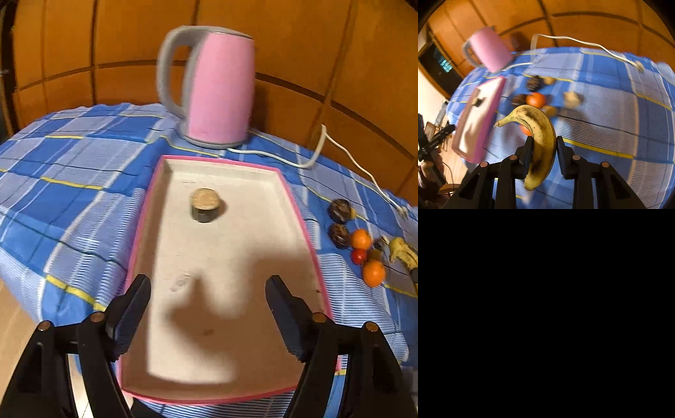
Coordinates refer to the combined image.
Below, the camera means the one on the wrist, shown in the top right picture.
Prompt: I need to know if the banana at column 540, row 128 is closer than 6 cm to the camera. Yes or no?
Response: No

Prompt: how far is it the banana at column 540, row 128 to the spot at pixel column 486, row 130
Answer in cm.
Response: Somewhere around 19.7 cm.

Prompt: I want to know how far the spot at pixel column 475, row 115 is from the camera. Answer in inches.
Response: Looks like 11.8 in.

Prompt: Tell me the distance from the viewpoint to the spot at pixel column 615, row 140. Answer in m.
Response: About 0.142 m.

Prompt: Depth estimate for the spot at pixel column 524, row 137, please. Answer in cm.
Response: Roughly 19.9 cm.

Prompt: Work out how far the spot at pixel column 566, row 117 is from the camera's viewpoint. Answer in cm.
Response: Depth: 20.0 cm.

